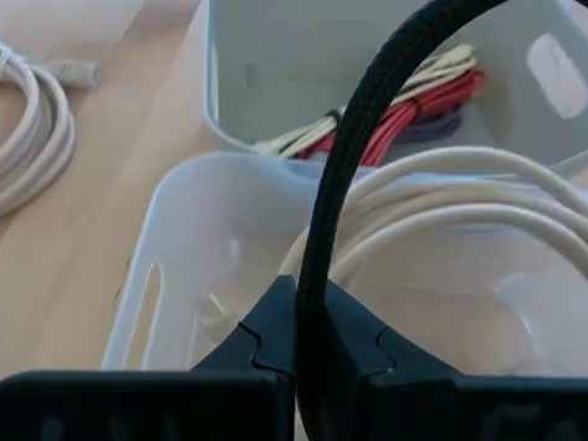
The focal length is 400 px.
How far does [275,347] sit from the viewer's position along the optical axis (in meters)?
0.066

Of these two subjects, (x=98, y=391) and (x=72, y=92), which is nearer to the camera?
(x=98, y=391)

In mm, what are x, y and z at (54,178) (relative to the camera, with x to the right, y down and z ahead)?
(-150, -27, 236)

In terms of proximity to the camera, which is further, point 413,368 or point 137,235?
point 137,235

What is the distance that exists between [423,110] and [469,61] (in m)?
0.048

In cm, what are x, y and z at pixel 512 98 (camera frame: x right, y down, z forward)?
(14.1, -7.9, 26.8)

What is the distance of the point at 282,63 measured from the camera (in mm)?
274

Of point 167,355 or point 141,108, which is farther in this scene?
point 141,108

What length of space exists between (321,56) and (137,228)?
16.8cm

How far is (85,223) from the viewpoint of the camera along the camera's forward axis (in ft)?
0.730

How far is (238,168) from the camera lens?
0.179 metres

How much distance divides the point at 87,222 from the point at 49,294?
0.046 meters

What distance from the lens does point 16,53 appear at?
29.1cm

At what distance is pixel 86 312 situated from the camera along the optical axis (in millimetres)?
196

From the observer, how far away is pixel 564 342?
221 mm

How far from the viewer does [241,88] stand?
0.895 ft

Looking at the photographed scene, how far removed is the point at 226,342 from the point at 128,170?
20.8 cm
